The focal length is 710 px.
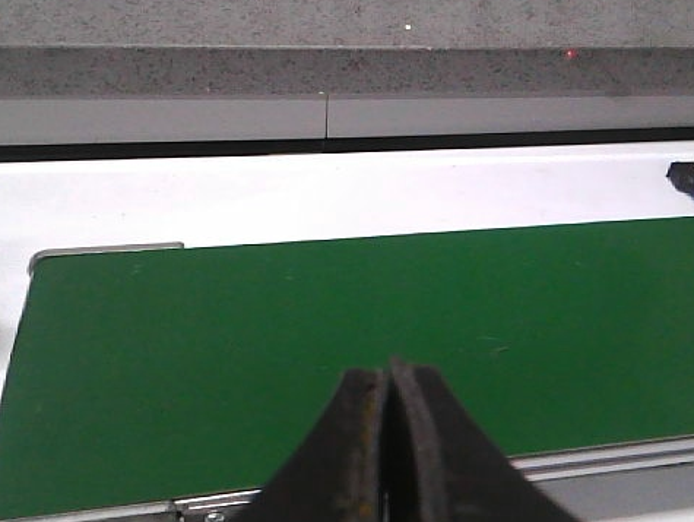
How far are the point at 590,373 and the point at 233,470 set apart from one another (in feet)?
0.581

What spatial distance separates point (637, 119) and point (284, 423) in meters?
0.451

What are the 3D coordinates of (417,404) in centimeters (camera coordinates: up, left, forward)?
(-2.0, -1.0, 10.2)

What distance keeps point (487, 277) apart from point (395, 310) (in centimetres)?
5.9

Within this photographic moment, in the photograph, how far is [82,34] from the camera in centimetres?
51.2

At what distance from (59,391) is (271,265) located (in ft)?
0.399

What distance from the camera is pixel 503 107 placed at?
23.19 inches

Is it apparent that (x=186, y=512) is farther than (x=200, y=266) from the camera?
No

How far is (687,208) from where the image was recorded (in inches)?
21.97

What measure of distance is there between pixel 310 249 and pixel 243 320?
0.205ft

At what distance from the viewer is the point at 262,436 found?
32.0cm

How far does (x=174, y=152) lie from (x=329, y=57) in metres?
0.154

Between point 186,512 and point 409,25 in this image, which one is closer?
point 186,512

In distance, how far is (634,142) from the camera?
2.051 ft

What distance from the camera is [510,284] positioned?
394 millimetres

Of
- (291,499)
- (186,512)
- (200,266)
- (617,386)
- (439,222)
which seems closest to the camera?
(291,499)

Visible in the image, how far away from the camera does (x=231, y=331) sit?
36.3 centimetres

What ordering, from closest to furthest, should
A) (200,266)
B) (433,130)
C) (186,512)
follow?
(186,512) < (200,266) < (433,130)

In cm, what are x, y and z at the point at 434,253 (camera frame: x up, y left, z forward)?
(0.4, -5.0, 40.9)

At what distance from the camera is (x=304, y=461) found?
8.5cm

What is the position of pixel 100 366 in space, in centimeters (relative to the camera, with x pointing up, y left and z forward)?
(-4.9, 11.6, 34.6)

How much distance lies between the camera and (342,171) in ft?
1.886

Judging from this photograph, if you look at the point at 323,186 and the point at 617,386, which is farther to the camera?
the point at 323,186
